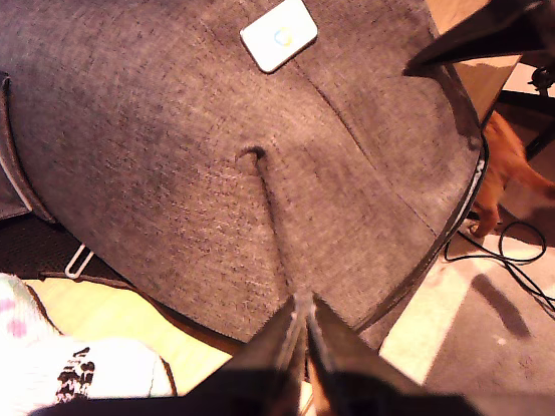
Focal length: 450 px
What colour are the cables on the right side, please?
The cables are black.

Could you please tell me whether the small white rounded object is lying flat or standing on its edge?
Lying flat

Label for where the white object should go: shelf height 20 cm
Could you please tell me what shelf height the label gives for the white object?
The label gives a shelf height of 20 cm.

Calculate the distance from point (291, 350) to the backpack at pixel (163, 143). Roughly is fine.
roughly 7 inches

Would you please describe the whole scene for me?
A large grey-brown fabric item that looks like a bag fills most of the view, with a small white rounded object resting on it. A pale patterned fabric item is at the lower left, and dark gripper parts show at the bottom edge. On the right there are black cables on the floor and something orange-brown partly in view.

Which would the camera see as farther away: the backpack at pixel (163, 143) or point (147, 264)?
point (147, 264)

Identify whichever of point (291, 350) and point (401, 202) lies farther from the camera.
point (401, 202)

